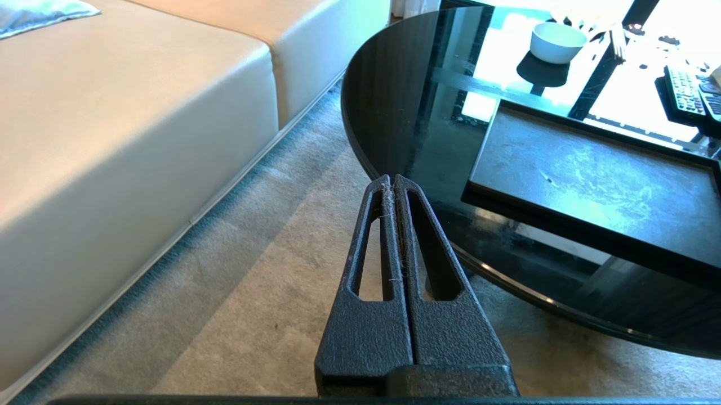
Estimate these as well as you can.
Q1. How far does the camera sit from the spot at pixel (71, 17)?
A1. Close to 0.836 metres.

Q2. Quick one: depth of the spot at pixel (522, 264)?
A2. Roughly 0.454 metres.

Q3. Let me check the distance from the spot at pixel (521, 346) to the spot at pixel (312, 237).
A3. The distance is about 0.582 metres.

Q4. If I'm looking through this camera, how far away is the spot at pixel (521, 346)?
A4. Maybe 0.835 metres.

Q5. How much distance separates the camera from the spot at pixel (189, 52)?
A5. Maybe 0.790 metres.

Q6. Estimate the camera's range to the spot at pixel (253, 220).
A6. It's roughly 1.047 metres from the lens.

